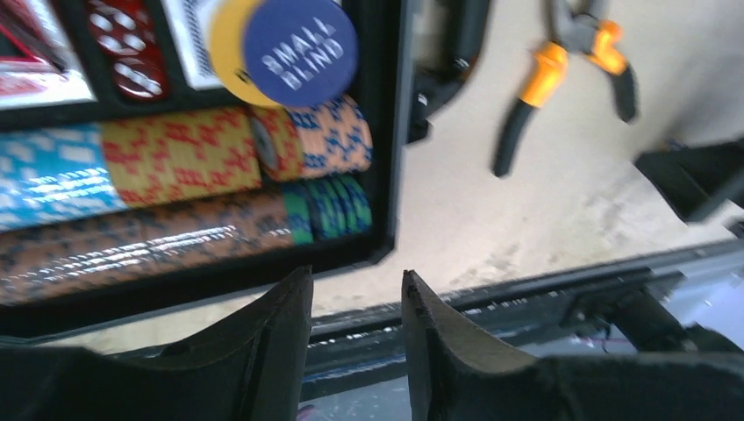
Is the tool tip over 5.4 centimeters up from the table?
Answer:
yes
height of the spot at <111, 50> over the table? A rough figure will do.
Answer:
about 3 centimeters
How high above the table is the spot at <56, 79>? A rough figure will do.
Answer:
about 3 centimeters
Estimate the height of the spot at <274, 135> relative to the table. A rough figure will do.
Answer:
about 4 centimeters
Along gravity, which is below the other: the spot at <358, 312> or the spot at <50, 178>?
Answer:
the spot at <358, 312>
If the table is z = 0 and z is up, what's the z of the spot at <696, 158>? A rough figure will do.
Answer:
about 4 centimeters
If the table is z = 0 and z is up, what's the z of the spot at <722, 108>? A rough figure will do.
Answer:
about 0 centimeters
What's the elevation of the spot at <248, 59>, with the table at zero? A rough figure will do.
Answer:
about 4 centimeters
